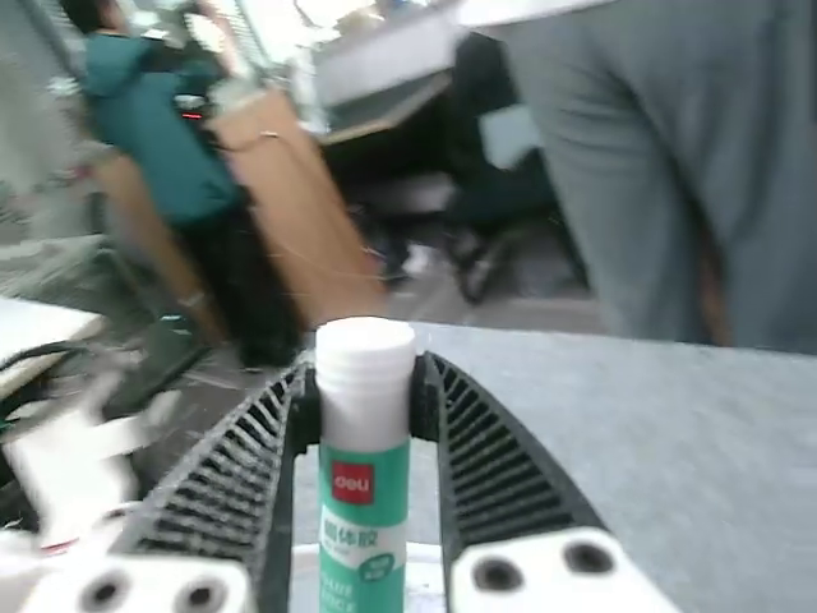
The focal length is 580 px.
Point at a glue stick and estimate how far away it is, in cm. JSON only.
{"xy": [363, 433], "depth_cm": 12.5}
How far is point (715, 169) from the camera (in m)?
0.633
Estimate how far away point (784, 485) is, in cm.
37.2
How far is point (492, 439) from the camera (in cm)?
10.8
